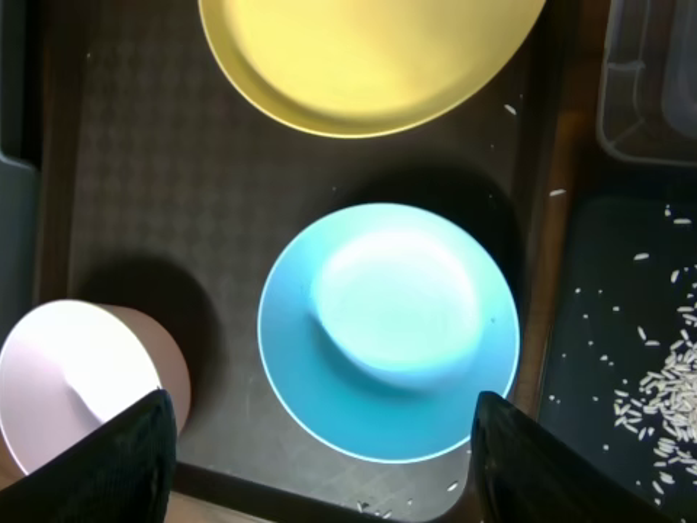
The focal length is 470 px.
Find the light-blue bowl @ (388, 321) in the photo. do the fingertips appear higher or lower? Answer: lower
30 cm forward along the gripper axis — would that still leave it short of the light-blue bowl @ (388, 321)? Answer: nope
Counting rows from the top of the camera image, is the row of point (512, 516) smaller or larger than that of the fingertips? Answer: larger
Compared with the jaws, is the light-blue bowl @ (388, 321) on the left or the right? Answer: right
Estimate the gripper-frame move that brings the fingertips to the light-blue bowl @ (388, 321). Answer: 3.8 cm right, 6.8 cm down, 15.0 cm forward
